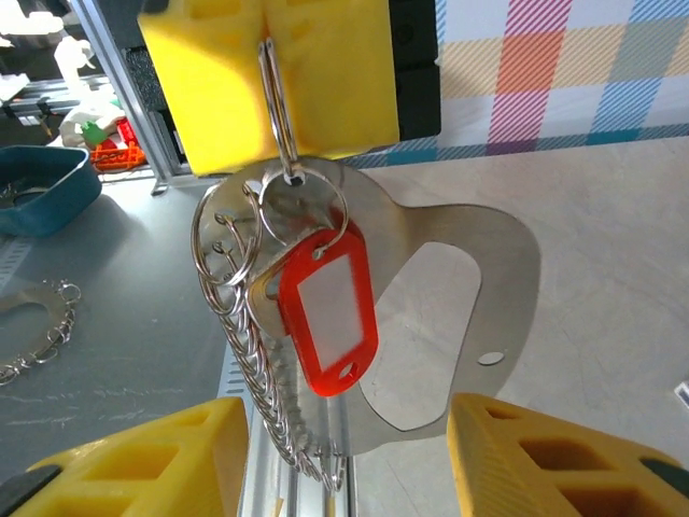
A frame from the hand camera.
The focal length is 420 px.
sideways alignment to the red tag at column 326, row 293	left 0.4 cm
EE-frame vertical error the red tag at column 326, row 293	up 2.9 cm
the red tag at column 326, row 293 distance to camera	8.5 cm
